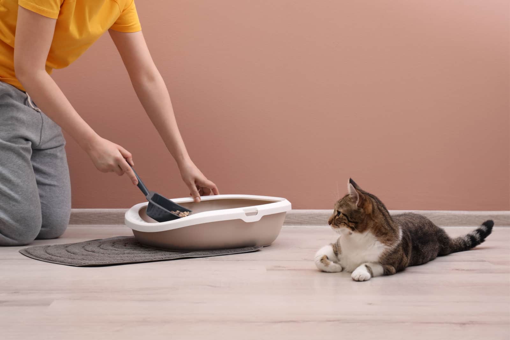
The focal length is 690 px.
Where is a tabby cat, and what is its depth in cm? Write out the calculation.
Position in the image: (385, 238)
Edges: (320, 249), (483, 240)
Span in pixels = √((483 − 320)² + (249 − 240)²) = 163 px
Physical span ≈ 42.6 cm
Distance from the camera = focal length × physical span / span in pixels = 690 × 42.6 / 163 = 180.3 cm
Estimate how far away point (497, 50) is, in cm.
253.1
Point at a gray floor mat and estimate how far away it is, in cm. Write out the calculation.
Position in the image: (115, 252)
Edges: (21, 252), (260, 248)
Span in pixels = √((260 − 21)² + (252 − 248)²) = 239 px
Physical span ≈ 68.5 cm
Distance from the camera = focal length × physical span / span in pixels = 690 × 68.5 / 239 = 197.8 cm
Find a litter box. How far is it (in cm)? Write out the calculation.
Position in the image: (212, 224)
Edges: (126, 225), (284, 216)
Span in pixels = √((284 − 126)² + (225 − 216)²) = 158 px
Physical span ≈ 45.9 cm
Distance from the camera = focal length × physical span / span in pixels = 690 × 45.9 / 158 = 200.4 cm
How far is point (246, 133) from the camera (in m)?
2.556
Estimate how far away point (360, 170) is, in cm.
256.0
